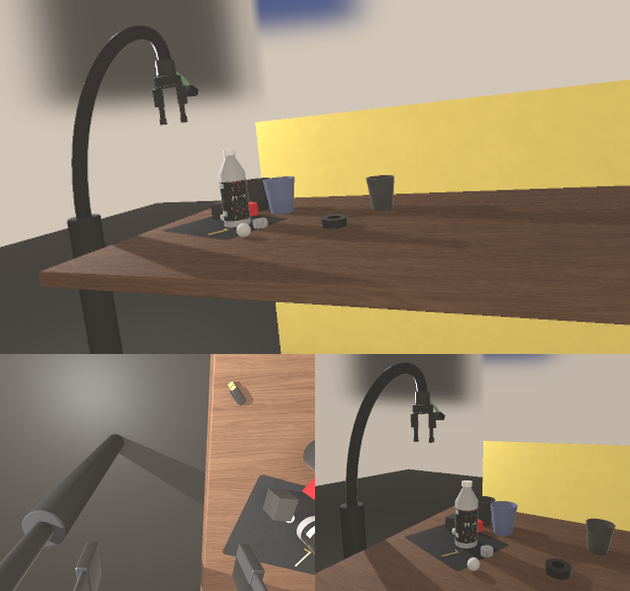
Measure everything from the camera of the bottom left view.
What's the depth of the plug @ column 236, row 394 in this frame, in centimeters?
Approximately 34.4 centimeters.
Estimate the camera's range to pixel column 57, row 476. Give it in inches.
I'd estimate 48.6 inches.
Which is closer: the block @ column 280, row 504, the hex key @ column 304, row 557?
The block is nearer the lens.
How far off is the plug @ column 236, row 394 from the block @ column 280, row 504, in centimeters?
I get 21.2 centimeters.
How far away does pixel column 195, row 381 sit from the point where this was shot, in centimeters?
104.4 centimeters.
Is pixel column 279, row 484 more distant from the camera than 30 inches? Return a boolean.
false
